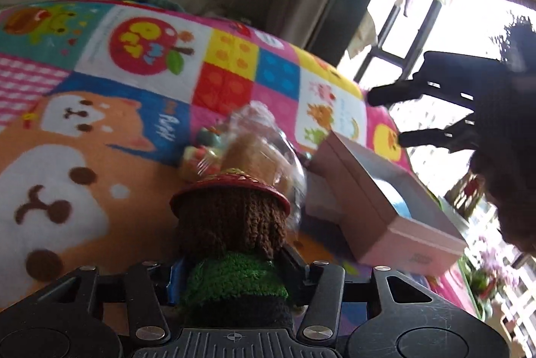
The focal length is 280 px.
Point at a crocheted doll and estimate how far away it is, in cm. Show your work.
Location: (231, 226)
Edge pixels: (182, 251), (280, 249)
Size in the image = √((280 − 182)² + (251 − 249)²) = 98 px
Actual size ≈ 4.6 cm
Distance = focal length × actual size ÷ size in the image = 280 × 4.6 ÷ 98 = 13.1 cm
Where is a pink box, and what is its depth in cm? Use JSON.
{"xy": [425, 243], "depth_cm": 25.1}
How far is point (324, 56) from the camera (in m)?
1.061
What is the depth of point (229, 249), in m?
0.129
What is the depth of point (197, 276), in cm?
11.8
